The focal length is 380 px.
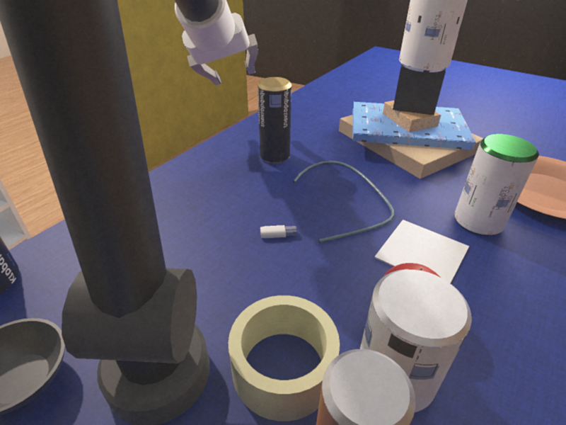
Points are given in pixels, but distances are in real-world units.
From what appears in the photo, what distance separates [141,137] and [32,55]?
68 millimetres

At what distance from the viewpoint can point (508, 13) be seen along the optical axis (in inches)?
79.67

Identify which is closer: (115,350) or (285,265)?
(115,350)

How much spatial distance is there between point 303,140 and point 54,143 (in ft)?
1.842

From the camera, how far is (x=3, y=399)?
341mm

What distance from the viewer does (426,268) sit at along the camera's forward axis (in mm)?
393

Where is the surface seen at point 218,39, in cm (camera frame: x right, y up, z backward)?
(-9.2, 24.6, -54.8)

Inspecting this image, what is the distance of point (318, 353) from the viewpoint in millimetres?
384

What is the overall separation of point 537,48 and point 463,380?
7.572ft

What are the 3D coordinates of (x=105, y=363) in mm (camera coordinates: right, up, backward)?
(-155, -131, -336)

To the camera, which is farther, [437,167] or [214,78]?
[214,78]

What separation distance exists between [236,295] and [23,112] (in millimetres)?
2557

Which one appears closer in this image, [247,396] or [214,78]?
[247,396]

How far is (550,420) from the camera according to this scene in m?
0.335

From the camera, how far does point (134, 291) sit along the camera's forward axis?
26.2 centimetres

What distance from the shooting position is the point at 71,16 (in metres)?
0.178

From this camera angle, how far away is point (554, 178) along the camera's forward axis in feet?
2.068
